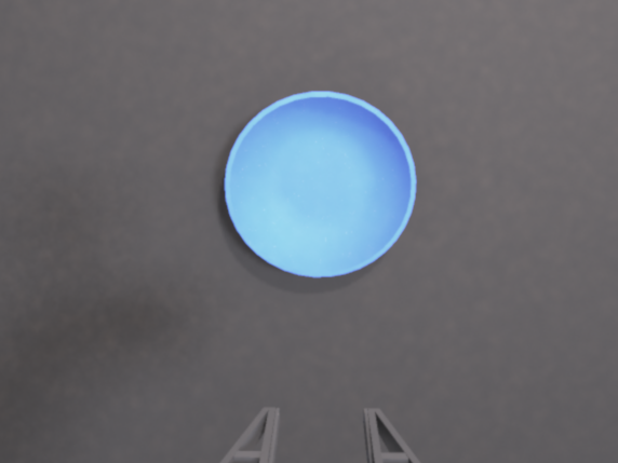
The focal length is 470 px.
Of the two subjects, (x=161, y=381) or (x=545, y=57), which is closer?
(x=545, y=57)

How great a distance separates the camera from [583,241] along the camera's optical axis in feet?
1.156

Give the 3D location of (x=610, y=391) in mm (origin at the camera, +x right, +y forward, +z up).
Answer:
(260, 399, -138)

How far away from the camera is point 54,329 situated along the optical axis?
0.377m

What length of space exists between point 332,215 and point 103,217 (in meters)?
0.167

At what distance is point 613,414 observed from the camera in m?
0.407

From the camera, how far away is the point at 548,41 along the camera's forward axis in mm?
304

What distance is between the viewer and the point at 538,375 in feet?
1.290

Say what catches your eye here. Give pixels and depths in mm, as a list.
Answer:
- bowl (320,184): 333 mm

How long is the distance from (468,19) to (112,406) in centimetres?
40.5

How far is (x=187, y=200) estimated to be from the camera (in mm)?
341

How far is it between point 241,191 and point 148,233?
84 mm

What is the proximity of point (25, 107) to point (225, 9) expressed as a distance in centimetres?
15.1

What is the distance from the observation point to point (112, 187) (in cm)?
33.8

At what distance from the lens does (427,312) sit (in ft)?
1.223

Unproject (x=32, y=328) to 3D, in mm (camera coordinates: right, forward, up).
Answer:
(-217, 377, -77)

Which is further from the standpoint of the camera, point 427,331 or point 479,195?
point 427,331
